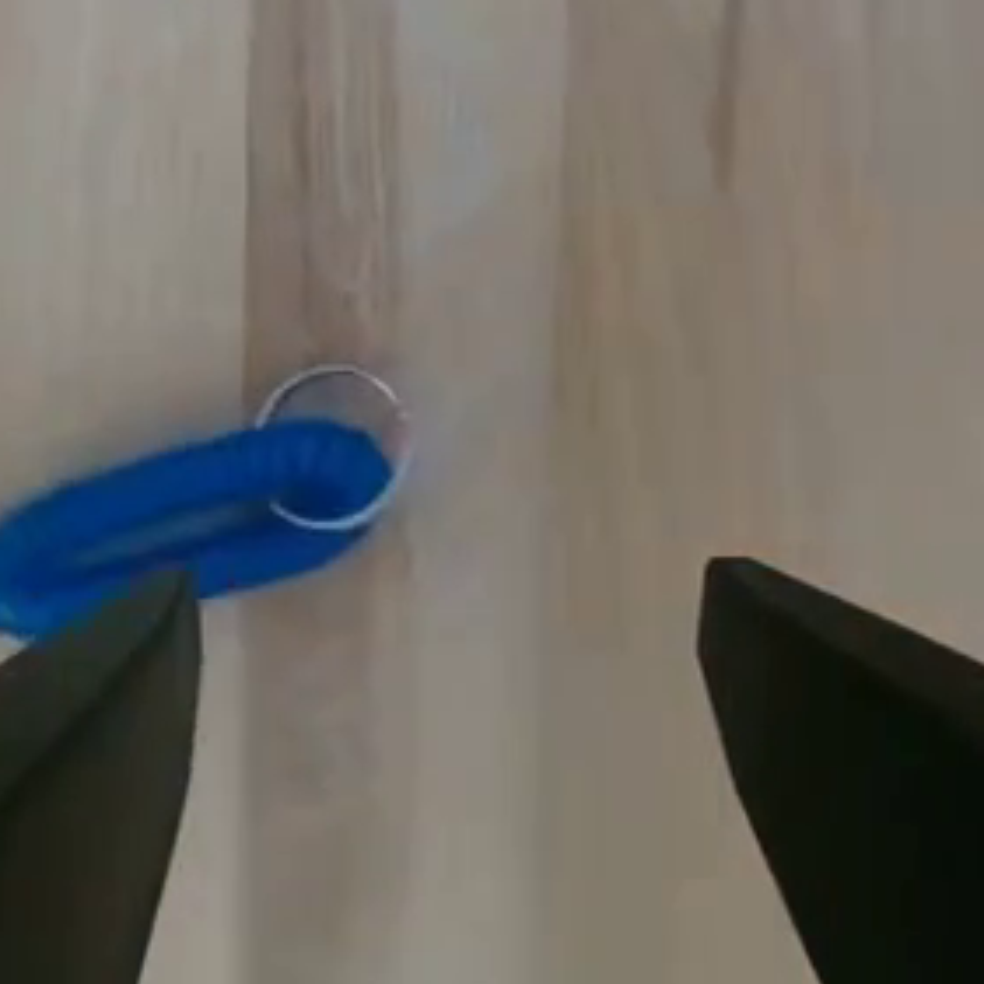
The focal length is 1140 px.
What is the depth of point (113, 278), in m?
0.167
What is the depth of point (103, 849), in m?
0.077
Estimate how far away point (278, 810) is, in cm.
17.9
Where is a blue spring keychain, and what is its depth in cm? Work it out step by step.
Pixel: (250, 506)
Edge pixels: (162, 452), (227, 592)
Apparent size = √((227 − 162)² + (592 − 452)²) = 154 px
Actual size ≈ 2.3 cm
Depth = focal length × actual size ÷ apparent size = 1140 × 2.3 ÷ 154 = 17.0 cm
